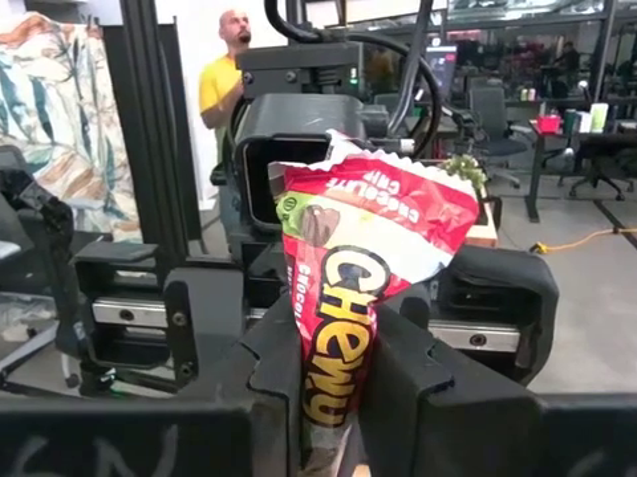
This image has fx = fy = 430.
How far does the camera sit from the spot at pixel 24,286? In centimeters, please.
191.9 centimeters.
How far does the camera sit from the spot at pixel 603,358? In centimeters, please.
230.8 centimeters.
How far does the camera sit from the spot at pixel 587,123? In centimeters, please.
373.6 centimeters.
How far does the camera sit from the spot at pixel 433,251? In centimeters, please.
8.2 centimeters.
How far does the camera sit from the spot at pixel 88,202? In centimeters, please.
282.3 centimeters.
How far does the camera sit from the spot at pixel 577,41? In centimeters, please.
436.4 centimeters.
